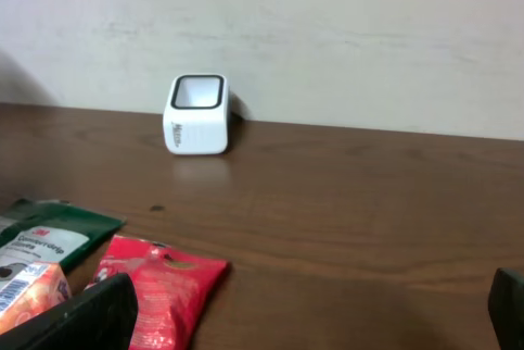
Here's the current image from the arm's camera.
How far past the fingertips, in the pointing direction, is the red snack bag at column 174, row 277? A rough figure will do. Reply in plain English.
Depth-wise, along the approach, the red snack bag at column 174, row 277 lies in front of the fingers by 0.14 m.
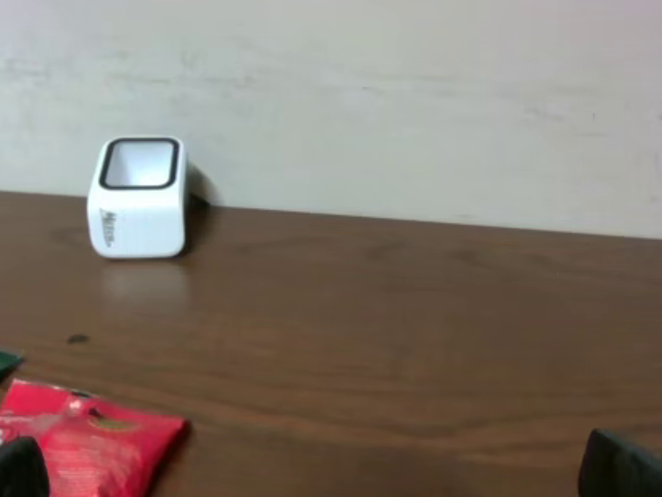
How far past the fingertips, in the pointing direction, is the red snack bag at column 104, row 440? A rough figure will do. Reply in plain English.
Depth-wise, along the approach, the red snack bag at column 104, row 440 lies in front of the fingers by 0.14 m.
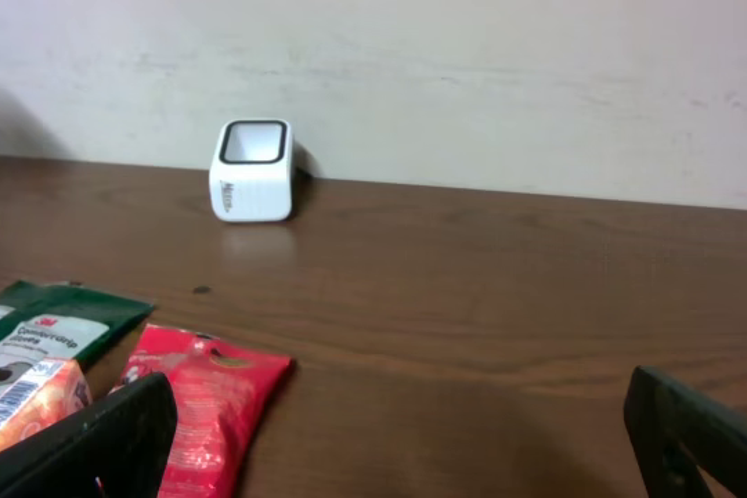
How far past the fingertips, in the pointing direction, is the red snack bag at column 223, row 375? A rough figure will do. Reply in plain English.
Depth-wise, along the approach, the red snack bag at column 223, row 375 lies in front of the fingers by 0.14 m.
